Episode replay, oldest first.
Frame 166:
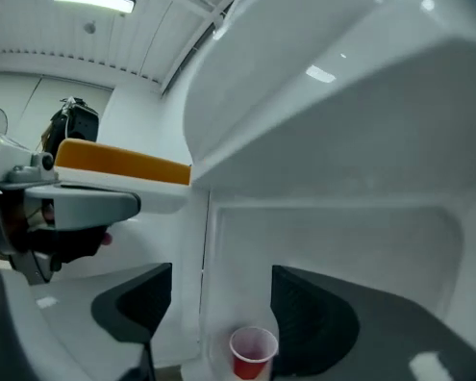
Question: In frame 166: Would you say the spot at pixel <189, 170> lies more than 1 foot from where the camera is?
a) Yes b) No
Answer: a) Yes

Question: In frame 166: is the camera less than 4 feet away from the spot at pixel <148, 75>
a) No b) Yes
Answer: a) No

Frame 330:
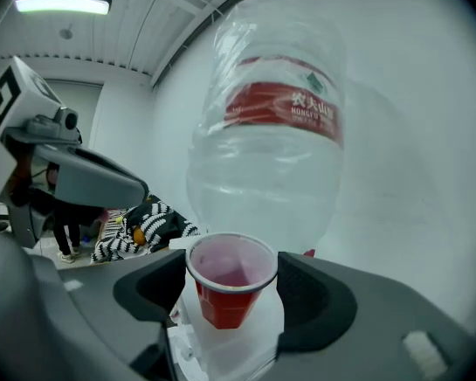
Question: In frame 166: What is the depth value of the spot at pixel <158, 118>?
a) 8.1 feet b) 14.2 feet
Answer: a) 8.1 feet

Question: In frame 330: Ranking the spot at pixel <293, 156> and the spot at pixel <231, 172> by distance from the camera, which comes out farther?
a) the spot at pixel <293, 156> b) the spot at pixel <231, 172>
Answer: b) the spot at pixel <231, 172>

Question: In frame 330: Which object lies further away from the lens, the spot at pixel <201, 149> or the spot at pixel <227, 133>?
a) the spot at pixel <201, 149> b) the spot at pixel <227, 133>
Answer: a) the spot at pixel <201, 149>

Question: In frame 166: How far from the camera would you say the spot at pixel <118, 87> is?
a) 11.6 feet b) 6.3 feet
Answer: b) 6.3 feet

